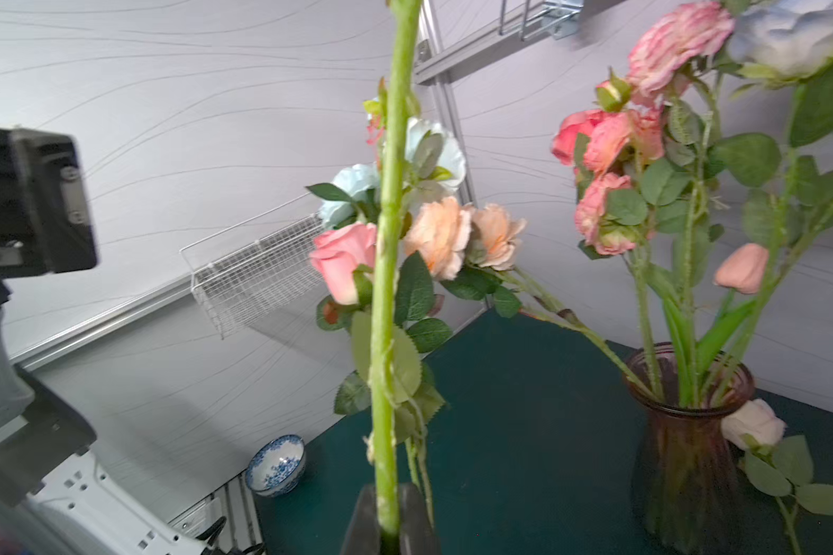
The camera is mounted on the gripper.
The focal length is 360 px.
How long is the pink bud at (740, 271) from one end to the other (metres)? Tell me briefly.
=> It comes to about 0.041 meters.
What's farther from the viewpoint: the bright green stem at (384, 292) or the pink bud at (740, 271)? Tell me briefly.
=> The pink bud is more distant.
